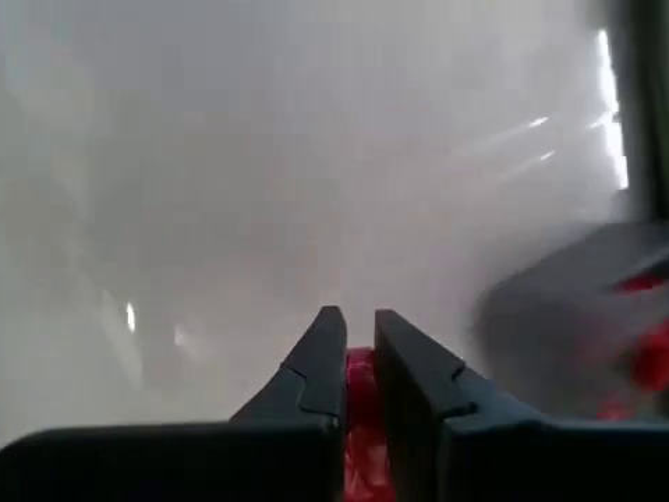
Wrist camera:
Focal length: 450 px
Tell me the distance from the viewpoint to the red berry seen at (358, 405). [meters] The depth is 0.090m.
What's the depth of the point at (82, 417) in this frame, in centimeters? Estimated at 16.6cm.
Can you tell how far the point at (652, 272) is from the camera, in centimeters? Estimated at 19.3cm.
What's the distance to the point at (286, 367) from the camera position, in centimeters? Its depth is about 7.4cm.
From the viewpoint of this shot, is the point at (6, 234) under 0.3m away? Yes
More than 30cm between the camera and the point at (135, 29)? No
